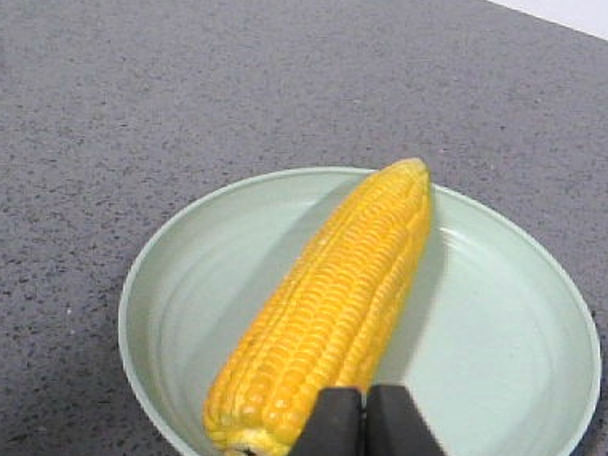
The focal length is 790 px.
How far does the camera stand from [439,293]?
1.108ft

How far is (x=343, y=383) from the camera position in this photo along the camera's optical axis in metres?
0.277

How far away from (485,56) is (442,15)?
5.8 cm

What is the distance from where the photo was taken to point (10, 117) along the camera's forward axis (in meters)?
0.421

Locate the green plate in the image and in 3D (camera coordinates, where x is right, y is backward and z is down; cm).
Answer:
(511,335), at (8.5, -32.1, 4.4)

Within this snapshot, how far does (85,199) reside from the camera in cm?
37.7

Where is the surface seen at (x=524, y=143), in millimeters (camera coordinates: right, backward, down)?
(126, -449, -49)

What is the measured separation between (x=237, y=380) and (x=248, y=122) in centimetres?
20.0

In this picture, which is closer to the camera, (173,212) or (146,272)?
(146,272)

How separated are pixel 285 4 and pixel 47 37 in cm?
15.9

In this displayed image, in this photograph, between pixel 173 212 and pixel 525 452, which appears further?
pixel 173 212

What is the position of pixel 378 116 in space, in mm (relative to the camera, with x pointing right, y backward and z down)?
(43, -457, -65)

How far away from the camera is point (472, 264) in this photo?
35.2 centimetres

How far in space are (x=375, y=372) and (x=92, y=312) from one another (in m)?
0.116

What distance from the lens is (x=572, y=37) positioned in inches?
21.65

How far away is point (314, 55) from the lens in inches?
19.86

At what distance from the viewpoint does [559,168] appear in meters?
0.432

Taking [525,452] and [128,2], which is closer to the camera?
[525,452]

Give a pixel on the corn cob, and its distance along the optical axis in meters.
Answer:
(328,295), 0.294 meters
